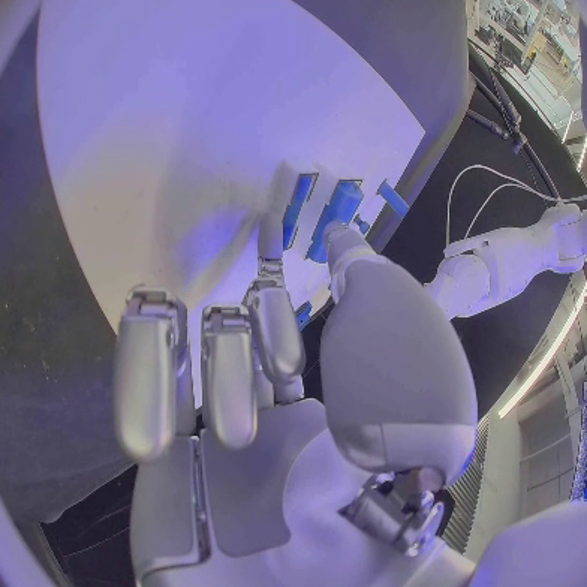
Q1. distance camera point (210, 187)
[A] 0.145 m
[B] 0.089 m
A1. [B]

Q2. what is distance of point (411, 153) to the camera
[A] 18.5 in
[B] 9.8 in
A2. [B]

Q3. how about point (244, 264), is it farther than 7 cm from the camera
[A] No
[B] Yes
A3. [B]

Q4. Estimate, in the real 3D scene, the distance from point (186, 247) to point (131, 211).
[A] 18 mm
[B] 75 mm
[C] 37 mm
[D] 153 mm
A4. [C]

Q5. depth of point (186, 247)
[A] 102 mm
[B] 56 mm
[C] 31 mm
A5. [A]

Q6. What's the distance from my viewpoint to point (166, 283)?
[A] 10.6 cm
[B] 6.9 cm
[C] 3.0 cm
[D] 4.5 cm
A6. [A]

